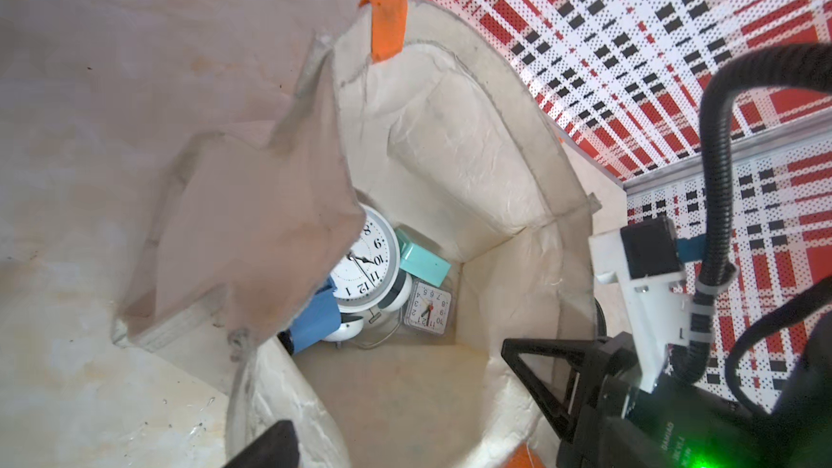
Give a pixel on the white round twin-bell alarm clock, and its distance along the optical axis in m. (x=367, y=269), 0.33 metres
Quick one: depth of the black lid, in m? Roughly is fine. Not in the image.
